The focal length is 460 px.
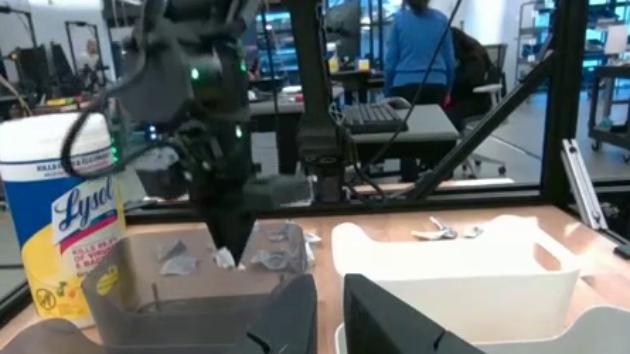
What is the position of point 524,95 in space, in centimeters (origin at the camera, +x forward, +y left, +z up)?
(71.7, -31.2, 12.1)

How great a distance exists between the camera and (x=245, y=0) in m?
0.39

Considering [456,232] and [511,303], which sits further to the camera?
[456,232]

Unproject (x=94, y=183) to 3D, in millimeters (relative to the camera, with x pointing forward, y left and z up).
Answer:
(435, 217, -6)

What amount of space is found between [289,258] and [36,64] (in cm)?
477.0

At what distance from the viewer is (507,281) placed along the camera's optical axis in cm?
36.3

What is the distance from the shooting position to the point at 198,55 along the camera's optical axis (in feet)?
1.18

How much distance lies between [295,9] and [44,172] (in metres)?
0.39

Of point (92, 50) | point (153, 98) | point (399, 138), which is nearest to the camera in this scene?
point (153, 98)

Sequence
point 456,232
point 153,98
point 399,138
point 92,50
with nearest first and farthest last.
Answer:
point 153,98, point 456,232, point 399,138, point 92,50

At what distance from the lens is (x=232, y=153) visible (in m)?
0.40

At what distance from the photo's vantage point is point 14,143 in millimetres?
394

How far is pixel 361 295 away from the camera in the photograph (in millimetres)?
91

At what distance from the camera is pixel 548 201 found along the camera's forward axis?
751 mm

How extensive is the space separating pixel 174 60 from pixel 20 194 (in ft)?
0.67

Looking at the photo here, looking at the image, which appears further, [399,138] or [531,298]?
[399,138]

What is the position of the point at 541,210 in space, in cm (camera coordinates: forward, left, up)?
(73.7, -35.3, -5.3)

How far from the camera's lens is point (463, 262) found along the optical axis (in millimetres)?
473

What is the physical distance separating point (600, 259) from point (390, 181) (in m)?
0.38

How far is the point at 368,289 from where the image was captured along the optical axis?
9.4 centimetres

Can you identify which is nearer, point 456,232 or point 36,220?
point 36,220

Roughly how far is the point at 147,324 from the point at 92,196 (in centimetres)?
14.7

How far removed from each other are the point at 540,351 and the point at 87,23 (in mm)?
5253
